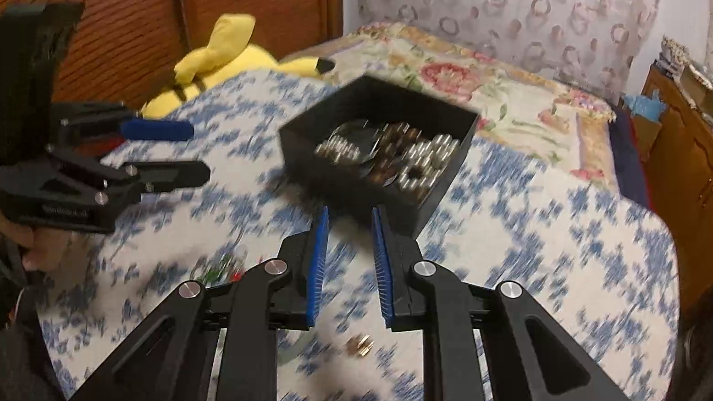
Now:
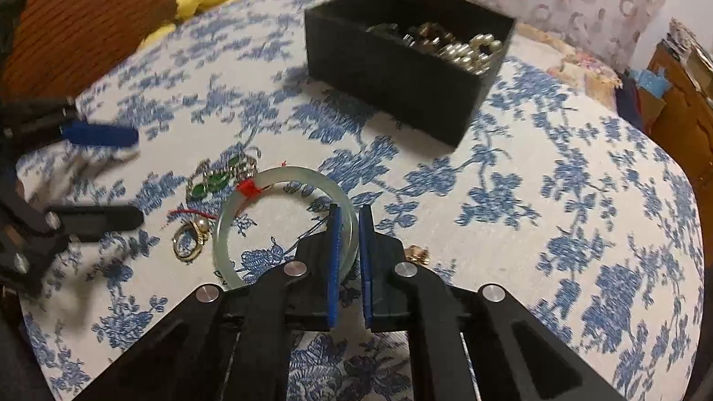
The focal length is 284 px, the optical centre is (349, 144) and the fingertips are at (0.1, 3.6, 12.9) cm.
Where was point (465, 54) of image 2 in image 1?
[424, 156]
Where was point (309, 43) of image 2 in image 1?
[285, 154]
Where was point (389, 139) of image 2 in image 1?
[350, 242]
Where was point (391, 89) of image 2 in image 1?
[351, 199]
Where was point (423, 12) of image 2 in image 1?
[393, 106]
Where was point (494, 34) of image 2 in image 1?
[454, 132]
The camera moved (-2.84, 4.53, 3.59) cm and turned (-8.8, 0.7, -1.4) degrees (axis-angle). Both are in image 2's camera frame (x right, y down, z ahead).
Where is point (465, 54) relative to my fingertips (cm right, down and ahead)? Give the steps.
In image 1: (424, 156)
Lens distortion: too large to triangulate
Estimated depth ≈ 20.1 cm
Right of the camera ≈ 9.0 cm
Down from the camera ≈ -7.1 cm
From the fingertips = (right, down, depth) - fingertips = (9.0, -7.1, 20.1) - (0.1, 3.6, 12.9) = (8.9, -10.7, 7.2) cm
Between the fingers? no
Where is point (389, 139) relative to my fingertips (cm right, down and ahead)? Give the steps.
In image 1: (350, 242)
Lens distortion: too large to triangulate
Estimated depth ≈ 17.9 cm
Right of the camera = (x - centre x) · depth / focal length = (389 - 349) · 17.9 / 284 = 2.5 cm
Down from the camera = (y - centre y) · depth / focal length = (139 - 144) · 17.9 / 284 = -0.3 cm
From the fingertips = (right, down, depth) - fingertips = (2.5, -0.3, 17.9) - (0.1, 3.6, 12.9) = (2.4, -3.9, 5.0) cm
Between the fingers? no
